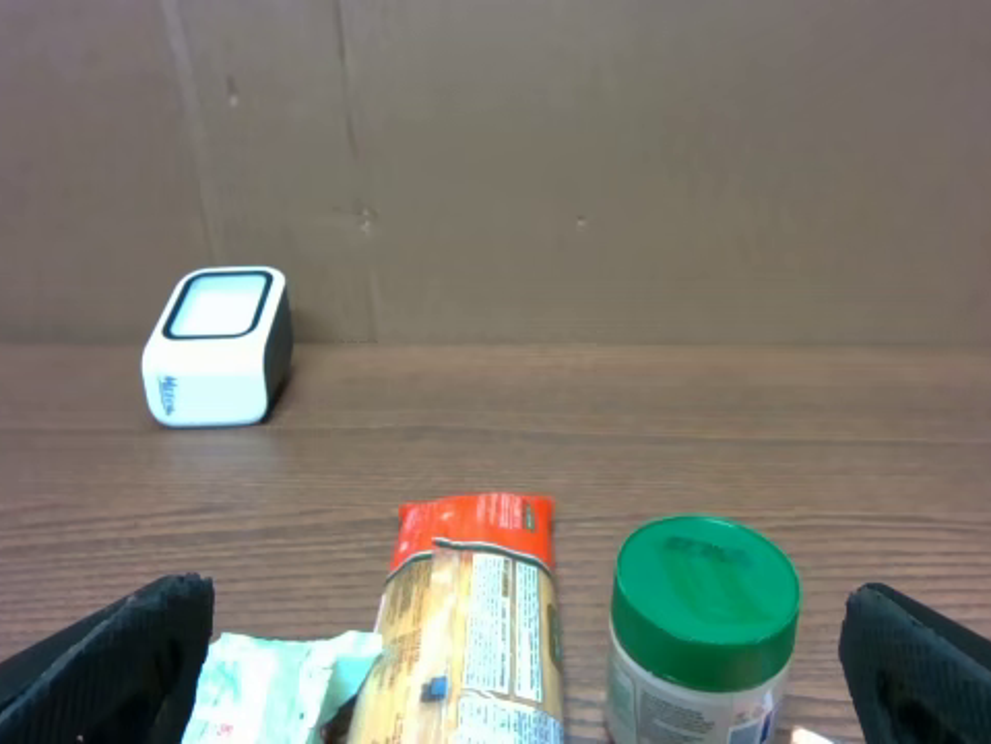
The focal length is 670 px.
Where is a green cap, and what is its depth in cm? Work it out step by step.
Position in the image: (707, 587)
Edges: (613, 589), (794, 617)
Size in pixels = √((794 - 613)² + (617 - 589)²) = 183 px
Actual size ≈ 6.0 cm
Depth = focal length · actual size / size in pixels = 670 · 6.0 / 183 = 22.0 cm
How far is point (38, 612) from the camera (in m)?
0.342
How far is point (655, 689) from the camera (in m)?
0.230
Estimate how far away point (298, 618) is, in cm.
33.5
